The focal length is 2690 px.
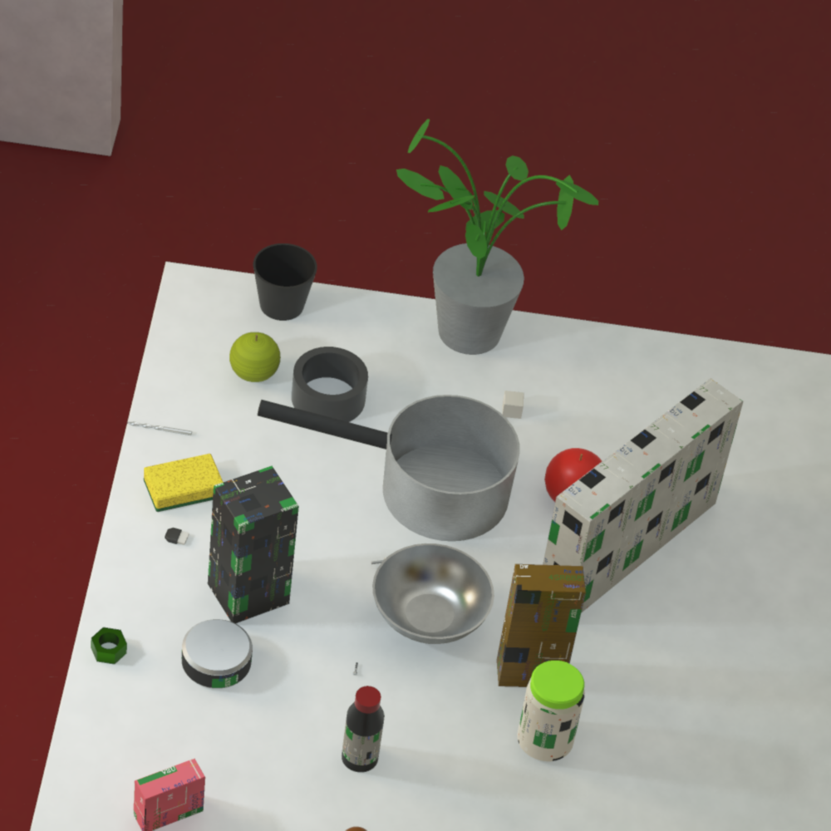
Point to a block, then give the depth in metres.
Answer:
[513,404], 3.575 metres

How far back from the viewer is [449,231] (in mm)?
4869

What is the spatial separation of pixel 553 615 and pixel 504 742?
0.172 meters

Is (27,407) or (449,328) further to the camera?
(27,407)

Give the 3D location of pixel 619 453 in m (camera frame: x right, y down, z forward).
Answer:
(0.250, 0.046, 3.298)

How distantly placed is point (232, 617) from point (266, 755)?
7.92 inches

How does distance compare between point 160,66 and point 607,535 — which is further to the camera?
point 160,66

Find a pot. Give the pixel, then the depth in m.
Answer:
(434, 462), 3.521 m

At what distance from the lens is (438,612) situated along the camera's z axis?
335.2 cm

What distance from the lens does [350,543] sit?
341.9 centimetres

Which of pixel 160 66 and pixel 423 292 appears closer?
pixel 423 292

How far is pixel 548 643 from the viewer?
3.227 m

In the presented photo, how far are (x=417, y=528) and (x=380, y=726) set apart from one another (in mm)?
376

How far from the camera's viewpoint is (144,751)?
124.92 inches

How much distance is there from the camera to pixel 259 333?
3.572 meters

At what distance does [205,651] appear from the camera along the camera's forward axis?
10.620 feet

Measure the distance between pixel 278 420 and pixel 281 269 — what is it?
1.158 feet

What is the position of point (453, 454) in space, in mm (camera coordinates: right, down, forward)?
(50, 52, 3533)

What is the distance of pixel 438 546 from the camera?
3367 millimetres
